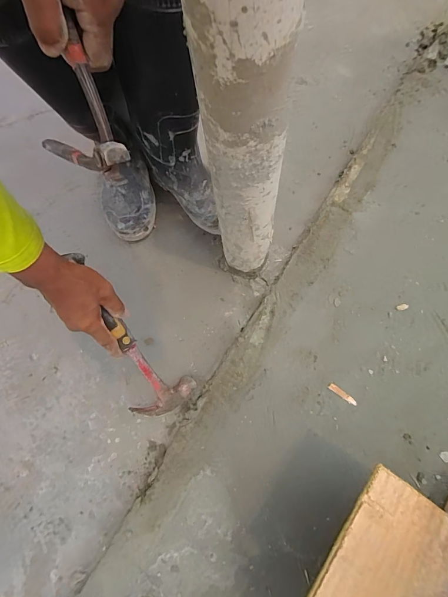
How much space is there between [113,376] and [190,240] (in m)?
0.280

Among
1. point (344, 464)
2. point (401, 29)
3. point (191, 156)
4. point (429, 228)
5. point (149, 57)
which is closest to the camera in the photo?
point (149, 57)

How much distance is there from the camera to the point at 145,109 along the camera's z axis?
0.481 meters

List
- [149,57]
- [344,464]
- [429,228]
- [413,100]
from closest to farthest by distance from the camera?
[149,57] < [344,464] < [429,228] < [413,100]

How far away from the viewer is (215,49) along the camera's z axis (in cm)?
19.4

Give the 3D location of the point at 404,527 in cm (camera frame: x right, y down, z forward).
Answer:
(19.5, 24.7, 35.8)

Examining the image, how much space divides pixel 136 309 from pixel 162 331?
0.199ft

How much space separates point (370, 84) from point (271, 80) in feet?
2.256

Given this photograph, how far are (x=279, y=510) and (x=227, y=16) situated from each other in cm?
55.6

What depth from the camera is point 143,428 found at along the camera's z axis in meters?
0.536

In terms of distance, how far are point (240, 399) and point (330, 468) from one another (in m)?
0.166

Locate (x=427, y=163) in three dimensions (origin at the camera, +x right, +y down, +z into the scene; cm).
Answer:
(38.7, -25.6, 63.0)

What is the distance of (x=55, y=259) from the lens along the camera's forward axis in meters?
0.379

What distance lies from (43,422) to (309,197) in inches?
24.40

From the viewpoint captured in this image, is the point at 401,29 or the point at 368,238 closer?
the point at 368,238

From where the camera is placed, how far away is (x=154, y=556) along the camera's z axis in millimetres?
469

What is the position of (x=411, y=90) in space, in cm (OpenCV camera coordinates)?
(39.6, -44.0, 70.1)

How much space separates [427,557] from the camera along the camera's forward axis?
0.365 m

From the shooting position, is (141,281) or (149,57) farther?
(141,281)

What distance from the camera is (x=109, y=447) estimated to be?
529 millimetres

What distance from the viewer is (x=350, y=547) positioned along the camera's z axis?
334mm

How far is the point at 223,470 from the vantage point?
0.497 m

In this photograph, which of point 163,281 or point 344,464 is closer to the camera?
point 344,464
